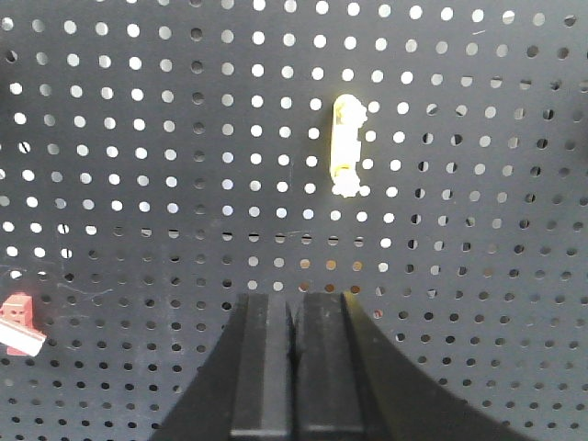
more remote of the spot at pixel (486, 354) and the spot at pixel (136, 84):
the spot at pixel (486, 354)
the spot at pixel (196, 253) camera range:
278 millimetres
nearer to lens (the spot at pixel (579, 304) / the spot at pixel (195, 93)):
the spot at pixel (195, 93)
